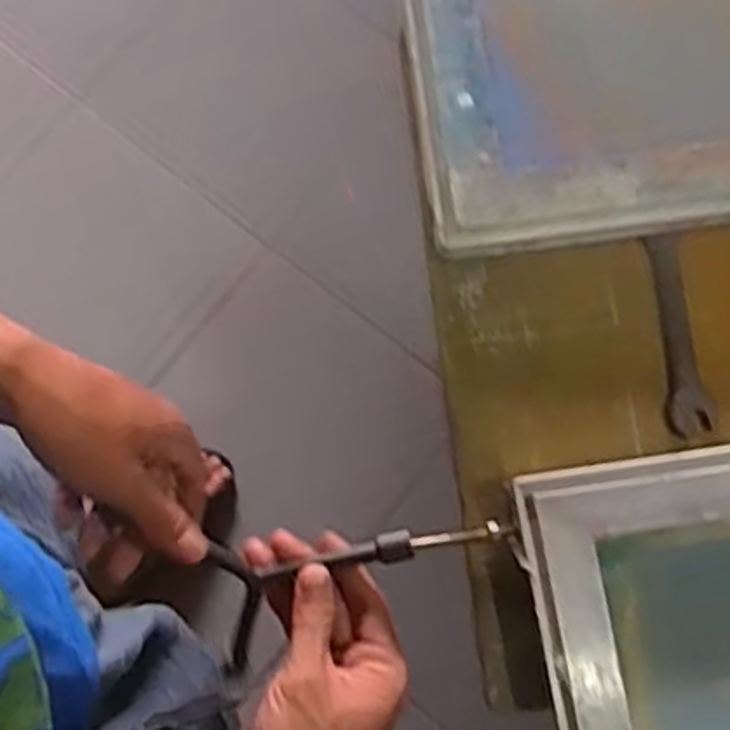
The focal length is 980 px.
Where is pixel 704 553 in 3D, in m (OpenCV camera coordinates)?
(0.177, 0.099, 0.523)

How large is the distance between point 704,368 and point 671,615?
136 millimetres

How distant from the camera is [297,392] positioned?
1.55 metres

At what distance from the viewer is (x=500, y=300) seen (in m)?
0.56

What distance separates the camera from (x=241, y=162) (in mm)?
1594

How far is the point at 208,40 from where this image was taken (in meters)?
1.64

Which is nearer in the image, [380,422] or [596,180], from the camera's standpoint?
[596,180]

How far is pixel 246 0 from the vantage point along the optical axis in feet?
5.36

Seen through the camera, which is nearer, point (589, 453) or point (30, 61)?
point (589, 453)

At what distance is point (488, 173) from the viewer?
0.55 metres

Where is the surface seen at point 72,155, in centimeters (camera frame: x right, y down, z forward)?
(-49.1, -35.1, 161.7)

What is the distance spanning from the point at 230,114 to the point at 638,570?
4.130 ft

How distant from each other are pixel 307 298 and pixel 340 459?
259 mm

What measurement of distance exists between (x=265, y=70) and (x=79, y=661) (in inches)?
49.85

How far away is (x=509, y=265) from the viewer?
55.8 cm

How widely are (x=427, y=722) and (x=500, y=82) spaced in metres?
1.12

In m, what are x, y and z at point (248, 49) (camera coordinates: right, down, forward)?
(-0.194, -0.521, 1.619)

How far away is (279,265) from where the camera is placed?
5.105 ft

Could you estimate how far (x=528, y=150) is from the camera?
0.56 meters

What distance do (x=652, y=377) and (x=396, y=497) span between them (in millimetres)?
967

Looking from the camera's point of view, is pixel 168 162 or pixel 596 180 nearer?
pixel 596 180
